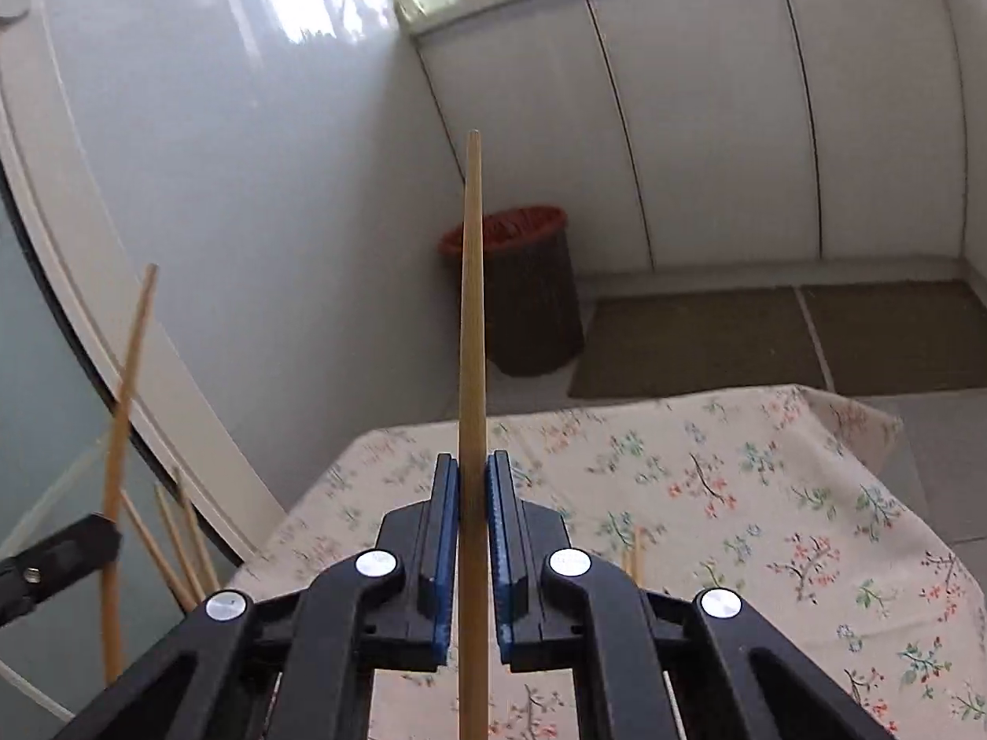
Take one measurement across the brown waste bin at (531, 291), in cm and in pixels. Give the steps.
True span ~ 36.8 cm
Edge pixels: (520, 208), (538, 374)
Span in the image = sqrt((538 - 520)**2 + (374 - 208)**2) = 167 px
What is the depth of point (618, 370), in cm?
93.0
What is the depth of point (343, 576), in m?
0.08
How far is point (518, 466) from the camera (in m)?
0.42
